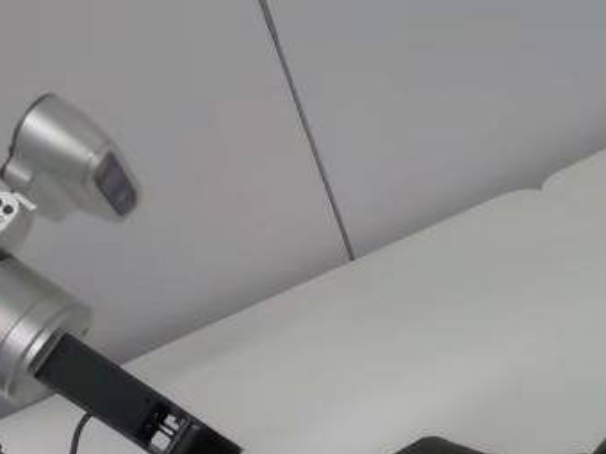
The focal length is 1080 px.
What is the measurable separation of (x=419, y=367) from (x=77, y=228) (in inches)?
11.32

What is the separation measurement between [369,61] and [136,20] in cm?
17.1

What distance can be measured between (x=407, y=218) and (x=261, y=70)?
6.68 inches

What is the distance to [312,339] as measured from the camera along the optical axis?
29.15 inches

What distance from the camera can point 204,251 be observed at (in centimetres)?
83.2

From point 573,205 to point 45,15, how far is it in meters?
0.391

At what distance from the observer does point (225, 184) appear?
2.688 feet

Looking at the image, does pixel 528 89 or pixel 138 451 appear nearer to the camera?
pixel 138 451

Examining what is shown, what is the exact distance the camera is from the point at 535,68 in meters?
0.856

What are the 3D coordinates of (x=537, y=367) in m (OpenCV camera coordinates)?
(0.133, 0.080, 0.603)

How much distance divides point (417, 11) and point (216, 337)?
0.285 meters

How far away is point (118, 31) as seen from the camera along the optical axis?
76.4 centimetres

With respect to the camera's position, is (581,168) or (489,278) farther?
(581,168)

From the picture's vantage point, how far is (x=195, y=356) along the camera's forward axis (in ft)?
2.566

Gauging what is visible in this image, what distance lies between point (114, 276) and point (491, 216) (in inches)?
11.33

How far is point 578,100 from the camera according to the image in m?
0.877

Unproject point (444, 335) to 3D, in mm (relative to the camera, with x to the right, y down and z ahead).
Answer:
(90, 69, 679)

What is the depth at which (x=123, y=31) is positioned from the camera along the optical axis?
765 mm

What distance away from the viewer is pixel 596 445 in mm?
516

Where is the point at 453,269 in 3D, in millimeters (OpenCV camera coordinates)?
(107, 30, 766)

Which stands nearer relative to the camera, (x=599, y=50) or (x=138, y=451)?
(x=138, y=451)
